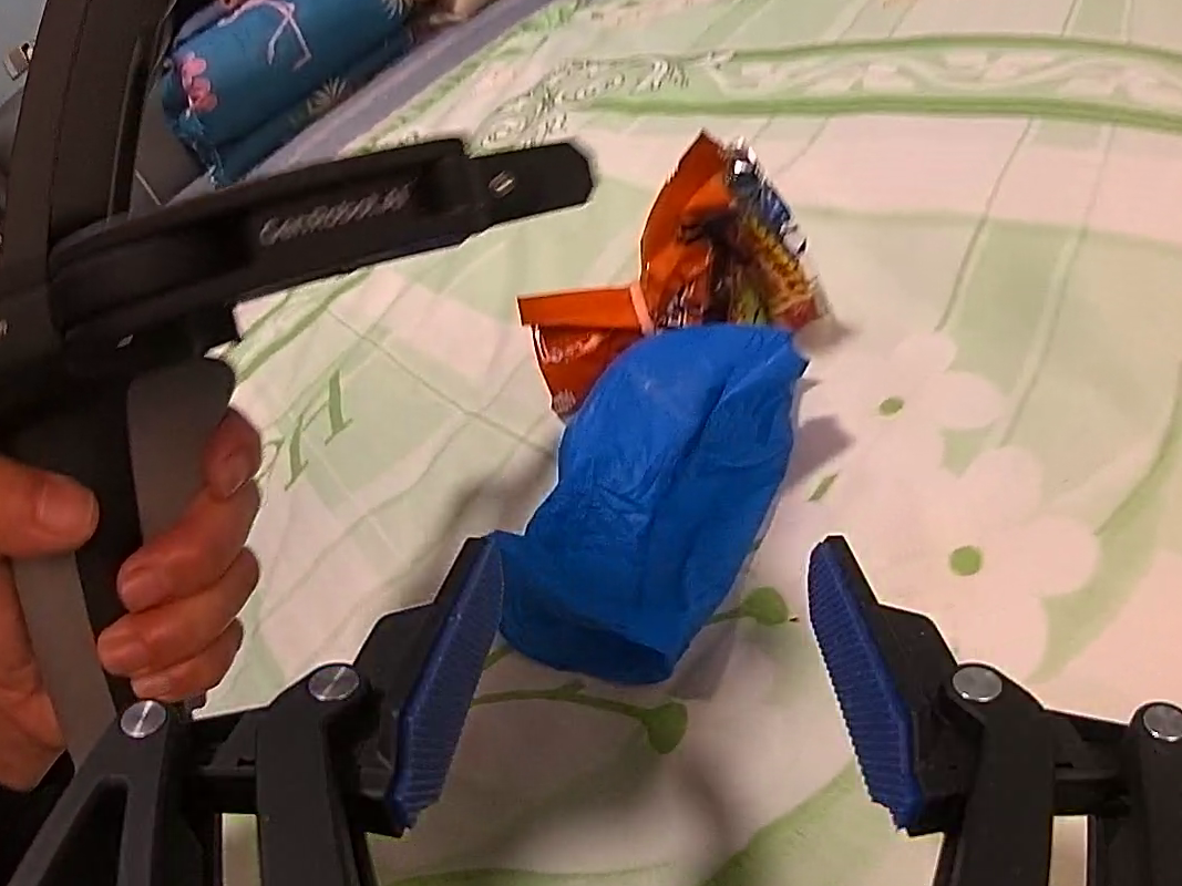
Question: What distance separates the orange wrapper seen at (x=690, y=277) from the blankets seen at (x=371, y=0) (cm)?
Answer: 150

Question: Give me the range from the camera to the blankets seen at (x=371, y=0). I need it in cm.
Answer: 131

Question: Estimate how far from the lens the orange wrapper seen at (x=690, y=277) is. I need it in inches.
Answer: 10

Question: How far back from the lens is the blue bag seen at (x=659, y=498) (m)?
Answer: 0.20

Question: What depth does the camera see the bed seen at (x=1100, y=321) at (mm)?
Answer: 192

